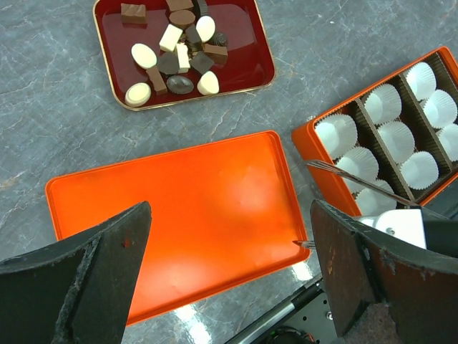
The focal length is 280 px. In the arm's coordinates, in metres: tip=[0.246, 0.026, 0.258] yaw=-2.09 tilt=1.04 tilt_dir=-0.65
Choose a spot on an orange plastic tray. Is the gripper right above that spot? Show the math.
Orange plastic tray: pixel (226, 223)
Going straight down, the gripper lands at: (192, 211)
Gap right in the image: about 0.049 m
Gap up in the image: about -0.017 m
Image right, in the arm's axes = (cos(yaw), sin(yaw)) = (cos(-2.09), sin(-2.09)) = (-0.496, -0.868)
Image up, in the arm's axes = (-sin(yaw), cos(yaw)) = (0.868, -0.496)
Move = gap right * image right + gap up * image up = 0.049 * (-0.496, -0.868) + (-0.017) * (0.868, -0.496) = (-0.039, -0.034) m
Goal = tip + move = (0.246, 0.026) + (-0.039, -0.034) = (0.207, -0.008) m
Distance to move = sqrt((-0.039)^2 + (-0.034)^2) = 0.052 m
Lined up (within 0.02 m)? 0.052 >= 0.02, so no
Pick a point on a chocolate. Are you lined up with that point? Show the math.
Chocolate: pixel (132, 13)
Going straight down, the gripper lands at: (192, 211)
Gap right in the image: about -0.090 m
Gap up in the image: about 0.274 m
Image right, in the arm's axes = (cos(yaw), sin(yaw)) = (cos(-2.09), sin(-2.09)) = (-0.496, -0.868)
Image up, in the arm's axes = (-sin(yaw), cos(yaw)) = (0.868, -0.496)
Move = gap right * image right + gap up * image up = -0.090 * (-0.496, -0.868) + 0.274 * (0.868, -0.496) = (0.282, -0.058) m
Goal = tip + move = (0.246, 0.026) + (0.282, -0.058) = (0.528, -0.032) m
Distance to move = sqrt(0.282^2 + (-0.058)^2) = 0.288 m
Lined up (within 0.02 m)? 0.288 >= 0.02, so no
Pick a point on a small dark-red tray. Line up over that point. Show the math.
Small dark-red tray: pixel (248, 69)
Going straight down, the gripper lands at: (192, 211)
Gap right in the image: about 0.084 m
Gap up in the image: about 0.220 m
Image right, in the arm's axes = (cos(yaw), sin(yaw)) = (cos(-2.09), sin(-2.09)) = (-0.496, -0.868)
Image up, in the arm's axes = (-sin(yaw), cos(yaw)) = (0.868, -0.496)
Move = gap right * image right + gap up * image up = 0.084 * (-0.496, -0.868) + 0.220 * (0.868, -0.496) = (0.149, -0.182) m
Goal = tip + move = (0.246, 0.026) + (0.149, -0.182) = (0.395, -0.156) m
Distance to move = sqrt(0.149^2 + (-0.182)^2) = 0.235 m
Lined up before the move (within 0.02 m)? 0.235 >= 0.02, so no
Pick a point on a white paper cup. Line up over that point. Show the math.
White paper cup: pixel (420, 170)
Going straight down, the gripper lands at: (192, 211)
Gap right in the image: about 0.373 m
Gap up in the image: about 0.067 m
Image right, in the arm's axes = (cos(yaw), sin(yaw)) = (cos(-2.09), sin(-2.09)) = (-0.496, -0.868)
Image up, in the arm's axes = (-sin(yaw), cos(yaw)) = (0.868, -0.496)
Move = gap right * image right + gap up * image up = 0.373 * (-0.496, -0.868) + 0.067 * (0.868, -0.496) = (-0.127, -0.357) m
Goal = tip + move = (0.246, 0.026) + (-0.127, -0.357) = (0.119, -0.331) m
Distance to move = sqrt((-0.127)^2 + (-0.357)^2) = 0.379 m
Lined up before the move (within 0.02 m)? 0.379 >= 0.02, so no
